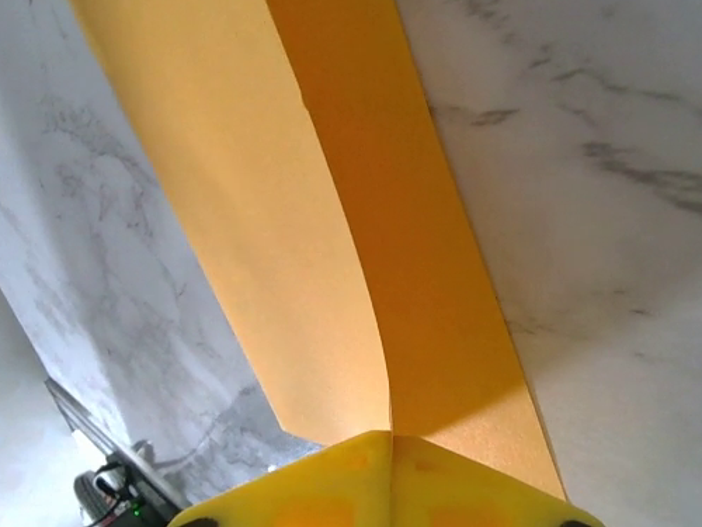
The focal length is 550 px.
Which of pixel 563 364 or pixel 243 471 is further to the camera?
pixel 243 471

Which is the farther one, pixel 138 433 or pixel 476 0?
pixel 138 433

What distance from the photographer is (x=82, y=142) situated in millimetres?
194

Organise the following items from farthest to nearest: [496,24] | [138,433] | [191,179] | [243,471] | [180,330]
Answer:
1. [138,433]
2. [243,471]
3. [180,330]
4. [191,179]
5. [496,24]

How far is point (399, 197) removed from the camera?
78 mm

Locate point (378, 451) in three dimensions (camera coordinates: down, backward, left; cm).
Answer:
(2.8, -8.2, -0.4)

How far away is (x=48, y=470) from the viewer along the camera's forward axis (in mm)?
679

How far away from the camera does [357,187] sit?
0.259 ft

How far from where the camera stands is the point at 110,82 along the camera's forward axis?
6.08 inches

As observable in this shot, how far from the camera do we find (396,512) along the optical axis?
66 millimetres

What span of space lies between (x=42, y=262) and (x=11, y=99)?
0.470 ft

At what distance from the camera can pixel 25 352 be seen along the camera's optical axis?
64.9 cm

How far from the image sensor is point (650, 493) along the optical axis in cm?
8.0

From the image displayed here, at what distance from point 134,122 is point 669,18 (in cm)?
13.4

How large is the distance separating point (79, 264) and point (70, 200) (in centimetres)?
5.3

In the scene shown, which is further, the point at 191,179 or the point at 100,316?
the point at 100,316

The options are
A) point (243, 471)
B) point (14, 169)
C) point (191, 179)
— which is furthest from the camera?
point (14, 169)

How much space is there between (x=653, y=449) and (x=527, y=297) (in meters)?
0.028

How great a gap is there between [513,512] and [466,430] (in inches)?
0.91

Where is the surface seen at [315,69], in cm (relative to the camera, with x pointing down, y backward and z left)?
(-2.6, -7.5, 0.5)

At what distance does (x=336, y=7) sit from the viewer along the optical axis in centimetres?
7.2

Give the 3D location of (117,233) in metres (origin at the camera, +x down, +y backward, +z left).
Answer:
(-0.011, -0.213, 0.087)

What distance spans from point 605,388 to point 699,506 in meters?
0.021
